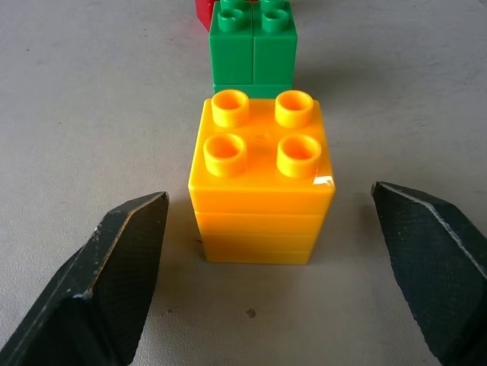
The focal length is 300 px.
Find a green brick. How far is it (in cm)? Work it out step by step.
Pixel: (230, 30)
Opposite edges: (209, 41), (252, 41)
Size in the image = 252 - 209 = 43 px
True size ~ 1.5 cm
Distance = focal length * true size / size in the image = 300 * 1.5 / 43 = 10.5 cm
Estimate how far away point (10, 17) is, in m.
0.185
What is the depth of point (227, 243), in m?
0.084
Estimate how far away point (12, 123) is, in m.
0.129
